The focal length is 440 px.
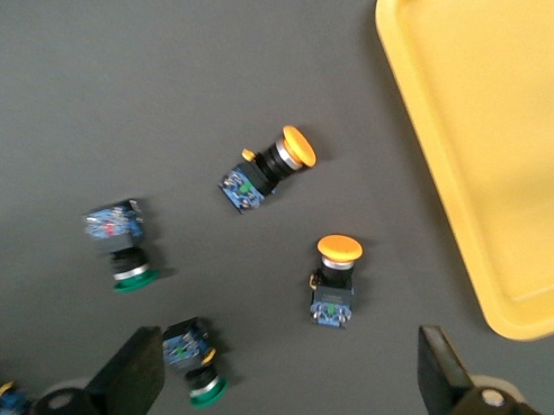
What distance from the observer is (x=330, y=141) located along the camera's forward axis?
0.368 meters

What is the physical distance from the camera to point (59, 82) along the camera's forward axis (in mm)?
378

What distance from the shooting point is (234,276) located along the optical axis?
1.364ft

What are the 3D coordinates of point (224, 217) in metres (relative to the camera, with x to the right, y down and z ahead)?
(-0.046, 0.009, 0.399)

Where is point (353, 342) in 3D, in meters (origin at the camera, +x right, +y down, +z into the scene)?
(0.074, 0.131, 0.424)

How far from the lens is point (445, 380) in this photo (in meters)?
0.115

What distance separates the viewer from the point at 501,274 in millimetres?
385

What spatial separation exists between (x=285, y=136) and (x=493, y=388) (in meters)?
0.261

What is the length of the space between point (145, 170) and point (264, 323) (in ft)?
0.595

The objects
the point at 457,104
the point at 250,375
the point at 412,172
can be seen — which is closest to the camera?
the point at 457,104

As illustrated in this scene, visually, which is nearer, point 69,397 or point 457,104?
point 69,397

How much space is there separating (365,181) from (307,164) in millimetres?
60

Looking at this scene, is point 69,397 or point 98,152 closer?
point 69,397

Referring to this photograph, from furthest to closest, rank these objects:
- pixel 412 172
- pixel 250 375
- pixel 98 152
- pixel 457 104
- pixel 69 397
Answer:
pixel 250 375, pixel 98 152, pixel 412 172, pixel 457 104, pixel 69 397

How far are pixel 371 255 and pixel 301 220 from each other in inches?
2.82

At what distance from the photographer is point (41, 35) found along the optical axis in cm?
36.8

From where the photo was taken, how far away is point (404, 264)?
15.53 inches

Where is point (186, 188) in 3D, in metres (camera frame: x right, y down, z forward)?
(-0.080, -0.017, 0.394)

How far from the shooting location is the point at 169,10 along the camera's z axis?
351 mm

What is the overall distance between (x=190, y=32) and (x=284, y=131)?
0.370 ft

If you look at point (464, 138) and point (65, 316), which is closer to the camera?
point (464, 138)

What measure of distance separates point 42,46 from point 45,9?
0.030 metres

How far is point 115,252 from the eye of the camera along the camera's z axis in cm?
39.8
